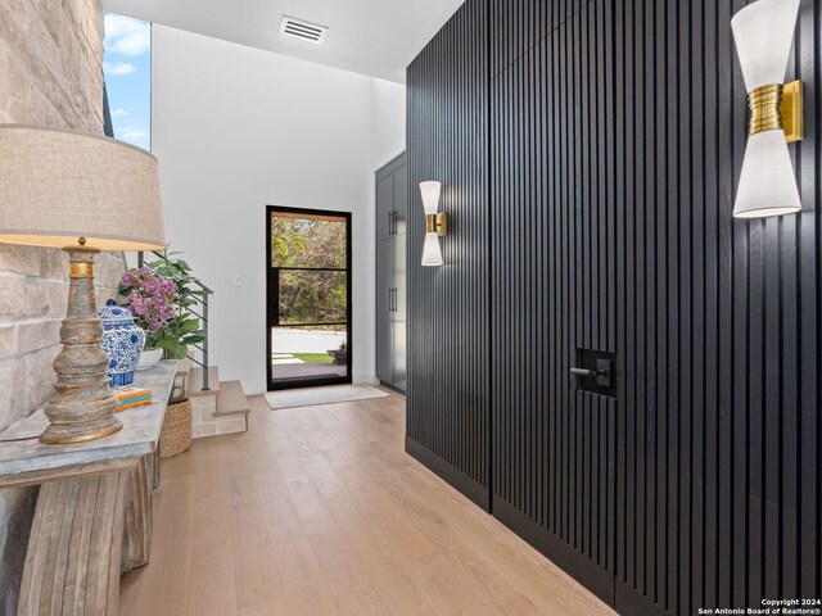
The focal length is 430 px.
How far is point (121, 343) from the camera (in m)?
1.71
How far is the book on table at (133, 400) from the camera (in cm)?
147.2
